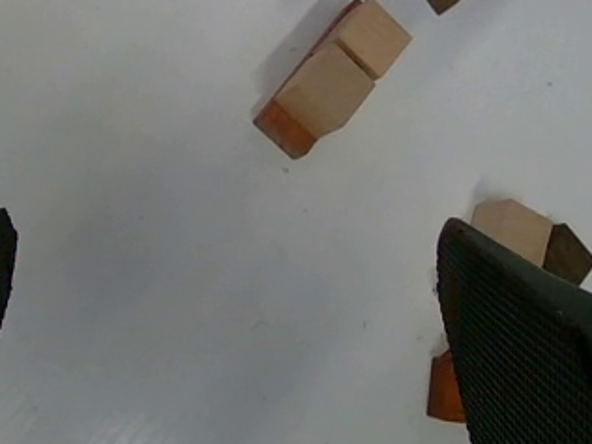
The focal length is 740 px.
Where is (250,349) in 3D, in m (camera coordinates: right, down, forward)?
(-0.022, 0.060, 0.357)

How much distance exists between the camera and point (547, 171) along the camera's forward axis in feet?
1.442

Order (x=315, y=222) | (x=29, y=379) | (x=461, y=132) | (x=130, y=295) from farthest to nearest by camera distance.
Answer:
(x=461, y=132)
(x=315, y=222)
(x=130, y=295)
(x=29, y=379)

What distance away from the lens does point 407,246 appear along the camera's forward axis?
1.301ft

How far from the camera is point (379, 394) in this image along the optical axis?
0.382m

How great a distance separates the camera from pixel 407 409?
387mm

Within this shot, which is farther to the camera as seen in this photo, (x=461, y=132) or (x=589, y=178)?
(x=589, y=178)

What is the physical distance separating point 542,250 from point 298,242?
0.424ft

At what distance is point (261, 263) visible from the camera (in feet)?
1.191

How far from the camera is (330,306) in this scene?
0.376 m

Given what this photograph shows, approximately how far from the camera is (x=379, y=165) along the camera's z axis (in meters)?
0.395

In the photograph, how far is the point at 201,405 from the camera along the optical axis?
34.5cm

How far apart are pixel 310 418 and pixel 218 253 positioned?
0.091 m

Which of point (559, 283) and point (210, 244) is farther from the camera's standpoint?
point (210, 244)

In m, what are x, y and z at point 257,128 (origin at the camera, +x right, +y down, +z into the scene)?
(-0.020, -0.048, 0.369)

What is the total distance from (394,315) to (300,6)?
0.170 m

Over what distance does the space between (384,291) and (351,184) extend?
0.058 metres

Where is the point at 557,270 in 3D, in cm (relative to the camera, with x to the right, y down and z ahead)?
(14.3, 2.6, 41.6)

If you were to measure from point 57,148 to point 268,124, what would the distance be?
0.102 metres

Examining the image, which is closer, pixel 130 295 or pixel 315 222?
pixel 130 295

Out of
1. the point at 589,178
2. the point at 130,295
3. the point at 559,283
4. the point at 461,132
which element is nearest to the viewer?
the point at 559,283

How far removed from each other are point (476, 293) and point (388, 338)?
0.266 m

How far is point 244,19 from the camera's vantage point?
1.220 ft
